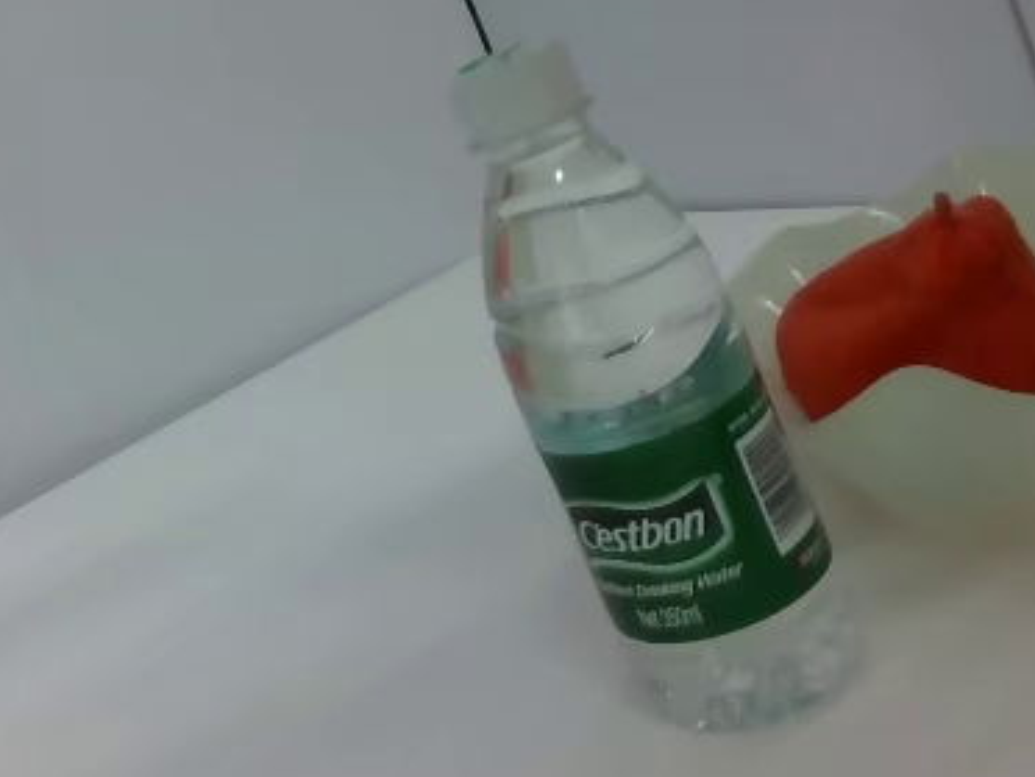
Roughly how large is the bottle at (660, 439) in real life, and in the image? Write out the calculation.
Physical size ≈ 17.8 cm
Endpoints: (506, 54), (772, 718)
Size in pixels = sqrt((772 - 506)^2 + (718 - 54)^2) = 715 px
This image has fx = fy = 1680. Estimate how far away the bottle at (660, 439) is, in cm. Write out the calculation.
Depth = focal length * physical size / size in pixels = 1680 * 17.8 / 715 = 41.8 cm
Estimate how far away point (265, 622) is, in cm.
63.3
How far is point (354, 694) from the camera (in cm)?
54.3
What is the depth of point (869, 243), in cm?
59.6
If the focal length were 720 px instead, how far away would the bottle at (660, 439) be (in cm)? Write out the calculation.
Depth = focal length * physical size / size in pixels = 720 * 17.8 / 715 = 17.9 cm
